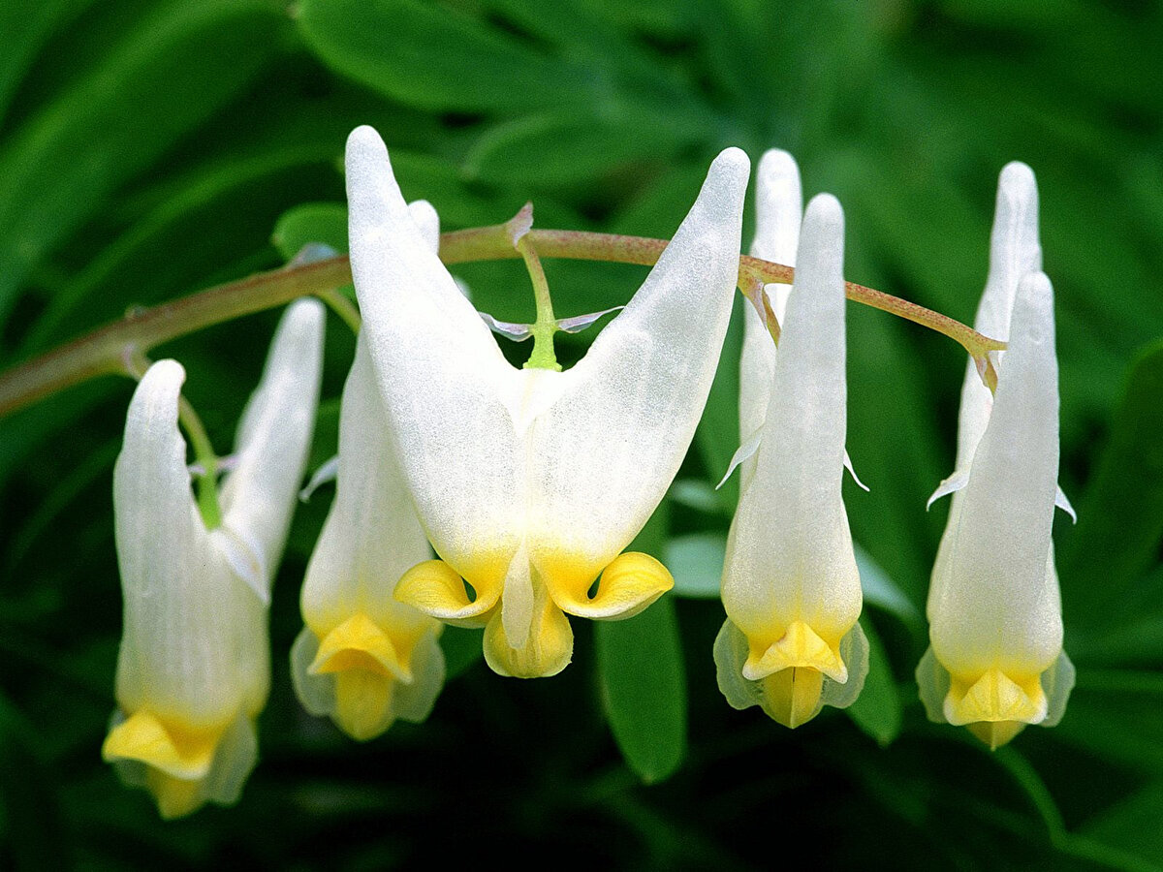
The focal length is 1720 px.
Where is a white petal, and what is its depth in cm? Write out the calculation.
Location: (801, 459)
Edge pixels: (786, 623), (825, 198)
Size in the image = sqrt((825 - 786)**2 + (623 - 198)**2) = 427 px
Real size ~ 1.4 cm
Distance = focal length * real size / size in the image = 1720 * 1.4 / 427 = 5.6 cm
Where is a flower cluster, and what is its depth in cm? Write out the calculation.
Location: (578, 490)
Edge pixels: (124, 553), (1052, 428)
Size in the image = sqrt((1052 - 124)**2 + (553 - 428)**2) = 936 px
Real size ~ 3.1 cm
Distance = focal length * real size / size in the image = 1720 * 3.1 / 936 = 5.7 cm
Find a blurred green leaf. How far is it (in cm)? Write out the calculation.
Location: (644, 674)
Edge pixels: (646, 781), (658, 507)
Size in the image = sqrt((658 - 646)**2 + (781 - 507)**2) = 274 px
Real size ~ 1.0 cm
Distance = focal length * real size / size in the image = 1720 * 1.0 / 274 = 6.3 cm
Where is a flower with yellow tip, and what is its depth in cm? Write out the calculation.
Location: (1005, 512)
Edge pixels: (990, 744), (1023, 168)
Size in the image = sqrt((1023 - 990)**2 + (744 - 168)**2) = 577 px
Real size ~ 2.0 cm
Distance = focal length * real size / size in the image = 1720 * 2.0 / 577 = 6.0 cm
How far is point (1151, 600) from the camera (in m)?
0.075
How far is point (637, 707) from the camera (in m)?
0.065
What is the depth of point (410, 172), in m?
0.074
